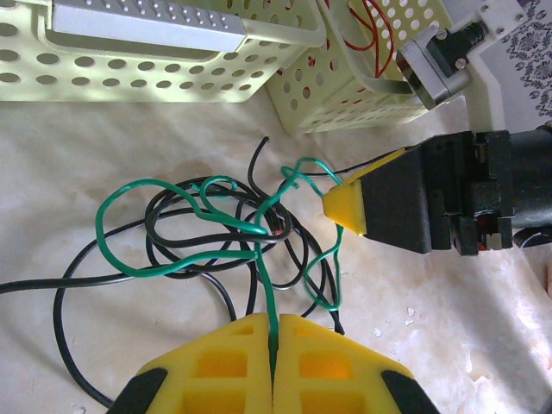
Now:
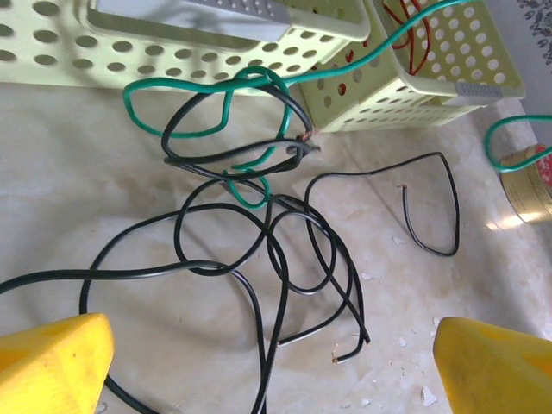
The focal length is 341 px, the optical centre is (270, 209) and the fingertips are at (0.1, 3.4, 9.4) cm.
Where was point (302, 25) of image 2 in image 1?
[257, 35]
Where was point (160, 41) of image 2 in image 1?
[121, 55]
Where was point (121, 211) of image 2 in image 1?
[92, 220]
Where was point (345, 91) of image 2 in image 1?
[309, 94]
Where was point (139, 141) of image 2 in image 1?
[108, 152]
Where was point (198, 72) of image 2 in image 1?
[163, 82]
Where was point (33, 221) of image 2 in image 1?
[5, 233]
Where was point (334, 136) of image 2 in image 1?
[304, 137]
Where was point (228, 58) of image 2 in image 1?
[191, 68]
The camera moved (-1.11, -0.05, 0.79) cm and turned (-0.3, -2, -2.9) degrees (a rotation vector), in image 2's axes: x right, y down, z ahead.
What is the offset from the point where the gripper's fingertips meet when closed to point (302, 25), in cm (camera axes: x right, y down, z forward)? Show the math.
Match in image 1: (257, 35)
Lens distortion: small
With the camera's turn undone = (257, 35) rotated by (0.3, 2, 2.9) degrees = (278, 33)
Shift in x = 278 - 302 = -24 px
Pixels from centre = 278 - 270 = 8 px
Depth = (focal length * move right - pixels from centre * move ahead) / shift = (341 * (-1.11) - 8 * 0.79) / (-24) = (-378.51 - 6.32) / (-24) = -384.83 / (-24) = 16.0 cm
Right of the camera ~ 1.5 cm
Down from the camera ~ -8.8 cm
From the fingertips = (right, down, depth) - fingertips = (1.5, -8.8, 16.0) - (0.1, 3.4, 9.4) = (1.4, -12.2, 6.6) cm
Would the fingertips close on that exact spot? no
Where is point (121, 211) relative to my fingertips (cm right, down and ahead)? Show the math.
Match in image 1: (92, 220)
Lens distortion: small, but there's too little parallax to triangulate reliably
Estimated depth ~ 16.8 cm
Right of the camera = (x - centre x) * depth / focal length = (121 - 270) * 16.8 / 341 = -7.3 cm
Down from the camera = (y - centre y) * depth / focal length = (211 - 209) * 16.8 / 341 = 0.1 cm
From the fingertips = (right, down, depth) - fingertips = (-7.3, 0.1, 16.8) - (0.1, 3.4, 9.4) = (-7.4, -3.3, 7.4) cm
Would the fingertips close on that exact spot? no
